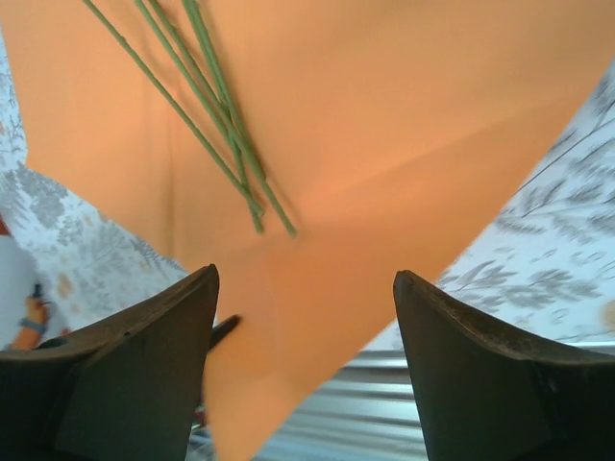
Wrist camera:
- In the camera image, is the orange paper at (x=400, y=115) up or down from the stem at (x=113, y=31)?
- down
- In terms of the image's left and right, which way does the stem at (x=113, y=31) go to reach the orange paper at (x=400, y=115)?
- right
